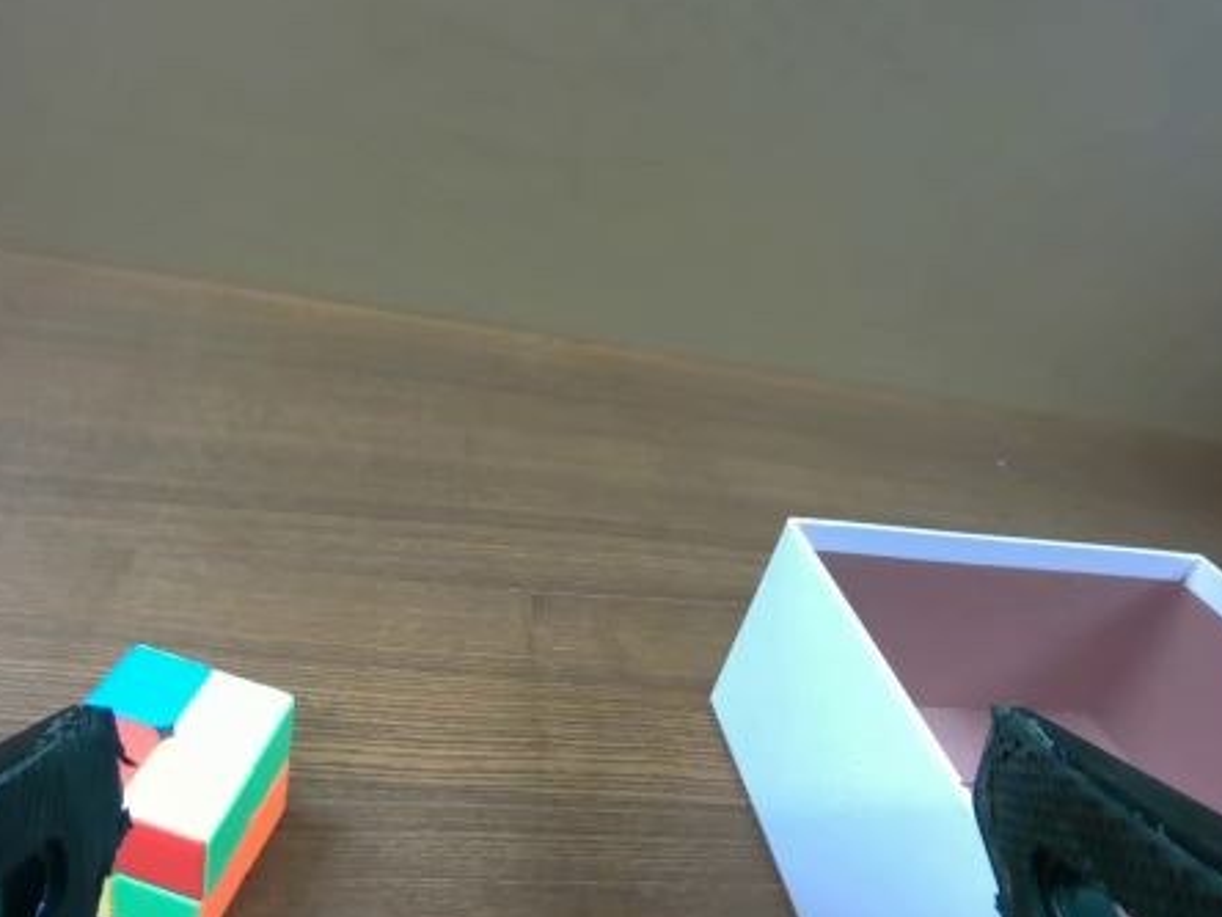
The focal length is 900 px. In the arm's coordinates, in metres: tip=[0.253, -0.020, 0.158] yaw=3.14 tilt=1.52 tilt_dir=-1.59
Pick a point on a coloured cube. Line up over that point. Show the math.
Coloured cube: at (207, 722)
Going straight down, the gripper lands: below the picture
Offset right in the picture: about -0.064 m
Offset up in the picture: about 0.102 m
Picture right, in the arm's axes = (cos(yaw), sin(yaw)) = (cos(3.14), sin(3.14)) = (-1.000, 0.002)
Picture up, in the arm's axes = (-sin(yaw), cos(yaw)) = (-0.002, -1.000)
Move = offset right * picture right + offset up * picture up = -0.064 * (-1.000, 0.002) + 0.102 * (-0.002, -1.000) = (0.064, -0.102) m
New position = tip + move = (0.253, -0.020) + (0.064, -0.102) = (0.317, -0.122) m
Length of the move = sqrt(0.064^2 + (-0.102)^2) = 0.120 m
Lined up already (within 0.02 m)? 0.120 >= 0.02, so no
